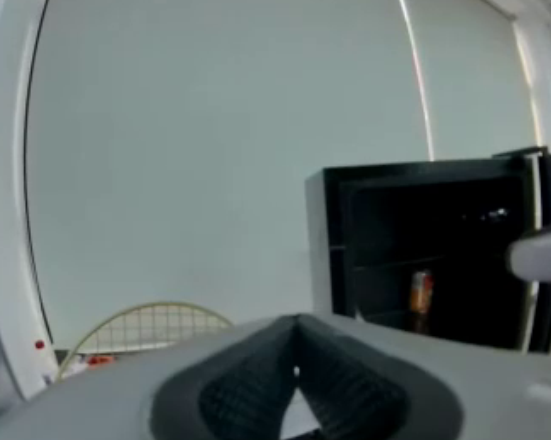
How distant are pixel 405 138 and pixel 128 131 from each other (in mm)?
1192

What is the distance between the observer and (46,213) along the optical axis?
0.74 m

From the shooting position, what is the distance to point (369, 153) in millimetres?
1058

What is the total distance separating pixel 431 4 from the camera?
3.647 ft

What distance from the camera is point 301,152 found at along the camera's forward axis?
38.28 inches

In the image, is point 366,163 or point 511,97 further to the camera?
point 511,97

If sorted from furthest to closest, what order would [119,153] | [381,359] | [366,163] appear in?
[366,163]
[119,153]
[381,359]

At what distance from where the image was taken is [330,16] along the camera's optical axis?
0.94 m

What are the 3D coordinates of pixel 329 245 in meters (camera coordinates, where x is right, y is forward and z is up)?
(0.076, 0.361, -0.037)

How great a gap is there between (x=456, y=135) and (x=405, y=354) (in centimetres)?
159.3

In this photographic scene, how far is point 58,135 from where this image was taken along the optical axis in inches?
28.48

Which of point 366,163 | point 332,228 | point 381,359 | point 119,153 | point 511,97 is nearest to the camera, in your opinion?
point 381,359

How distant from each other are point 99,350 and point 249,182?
2.904 feet

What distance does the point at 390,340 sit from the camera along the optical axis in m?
0.08

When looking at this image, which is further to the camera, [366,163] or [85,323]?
[366,163]

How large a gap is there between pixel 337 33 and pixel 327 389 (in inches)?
50.60

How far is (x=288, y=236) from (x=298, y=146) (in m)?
0.35

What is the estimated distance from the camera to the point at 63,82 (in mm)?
699

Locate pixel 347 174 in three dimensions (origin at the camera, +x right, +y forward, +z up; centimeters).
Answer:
(10.3, 35.0, 6.4)

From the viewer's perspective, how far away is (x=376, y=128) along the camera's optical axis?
1056mm

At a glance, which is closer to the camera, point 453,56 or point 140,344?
point 140,344

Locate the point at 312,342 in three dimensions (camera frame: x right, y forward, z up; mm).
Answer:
(14, 99, -50)

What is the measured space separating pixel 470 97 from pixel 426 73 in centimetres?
41.6
